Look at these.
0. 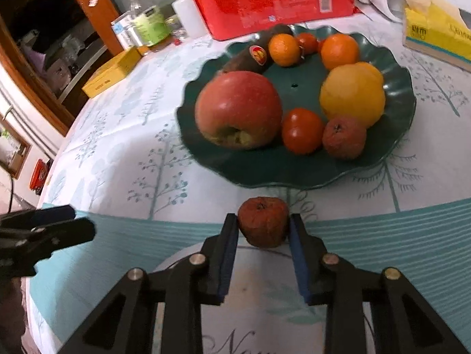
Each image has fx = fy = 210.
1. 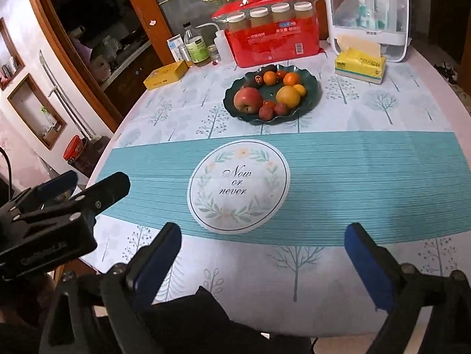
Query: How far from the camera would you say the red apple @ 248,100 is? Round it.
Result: roughly 44 centimetres
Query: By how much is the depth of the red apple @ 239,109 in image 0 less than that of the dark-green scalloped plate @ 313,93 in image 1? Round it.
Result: 32 centimetres
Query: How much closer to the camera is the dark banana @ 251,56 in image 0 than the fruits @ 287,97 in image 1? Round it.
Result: 22 centimetres
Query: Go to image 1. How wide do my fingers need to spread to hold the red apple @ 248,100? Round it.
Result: roughly 7 centimetres
